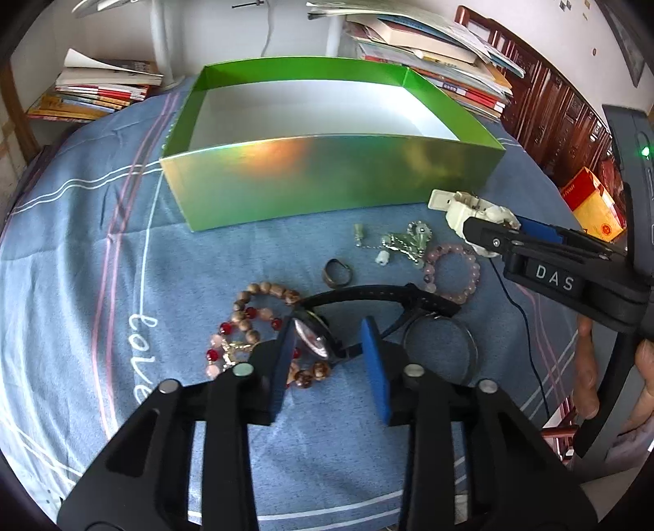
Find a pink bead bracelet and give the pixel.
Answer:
[453,270]

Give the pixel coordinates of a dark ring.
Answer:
(337, 273)

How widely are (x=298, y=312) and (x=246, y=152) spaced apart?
0.308 feet

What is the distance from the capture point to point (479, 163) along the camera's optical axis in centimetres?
18.4

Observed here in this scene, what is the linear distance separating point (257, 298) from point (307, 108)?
260 mm

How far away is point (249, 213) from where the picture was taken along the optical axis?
0.177m

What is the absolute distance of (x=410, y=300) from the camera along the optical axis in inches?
6.25

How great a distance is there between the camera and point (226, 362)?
0.426ft

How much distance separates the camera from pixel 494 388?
0.198ft

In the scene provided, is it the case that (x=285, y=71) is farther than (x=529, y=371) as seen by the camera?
Yes

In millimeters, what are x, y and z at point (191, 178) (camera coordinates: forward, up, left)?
(132, 49, 82)

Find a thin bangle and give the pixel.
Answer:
(446, 346)

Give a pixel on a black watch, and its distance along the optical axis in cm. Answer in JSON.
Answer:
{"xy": [319, 339], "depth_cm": 12.8}

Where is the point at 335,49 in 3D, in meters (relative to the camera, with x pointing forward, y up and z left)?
(0.378, 0.425, -0.018)

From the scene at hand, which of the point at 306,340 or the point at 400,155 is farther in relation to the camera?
the point at 400,155

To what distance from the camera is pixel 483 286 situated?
18.5 centimetres

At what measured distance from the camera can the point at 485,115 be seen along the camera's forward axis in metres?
0.370

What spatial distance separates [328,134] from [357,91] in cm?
22.9

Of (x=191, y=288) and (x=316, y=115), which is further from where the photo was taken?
(x=316, y=115)

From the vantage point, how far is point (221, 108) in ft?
0.853

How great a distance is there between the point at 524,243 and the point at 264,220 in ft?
0.576
